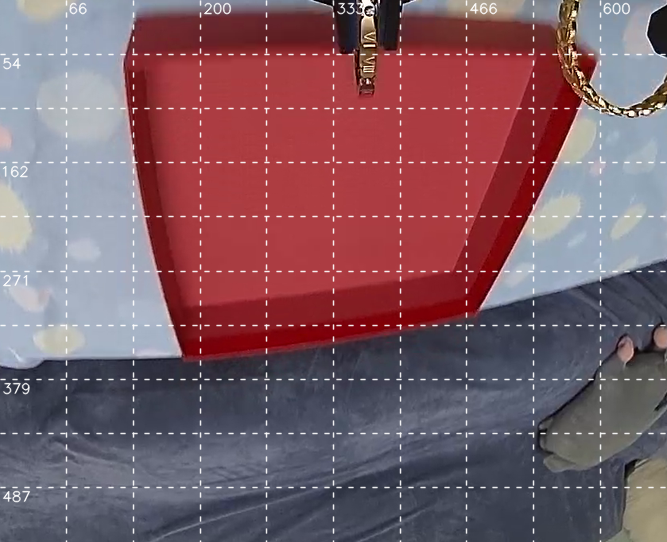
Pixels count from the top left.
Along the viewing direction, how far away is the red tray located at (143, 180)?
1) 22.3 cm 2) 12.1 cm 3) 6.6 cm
1

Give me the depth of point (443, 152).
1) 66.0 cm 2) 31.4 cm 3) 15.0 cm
2

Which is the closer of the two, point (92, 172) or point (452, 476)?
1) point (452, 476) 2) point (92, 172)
2

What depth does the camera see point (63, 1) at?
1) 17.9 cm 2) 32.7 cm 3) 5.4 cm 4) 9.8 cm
1

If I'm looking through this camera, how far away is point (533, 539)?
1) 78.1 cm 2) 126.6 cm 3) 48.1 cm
2

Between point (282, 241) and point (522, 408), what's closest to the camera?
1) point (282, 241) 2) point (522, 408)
1

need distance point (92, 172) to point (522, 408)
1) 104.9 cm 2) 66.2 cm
1

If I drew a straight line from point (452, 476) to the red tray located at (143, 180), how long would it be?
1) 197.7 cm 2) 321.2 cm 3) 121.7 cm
3

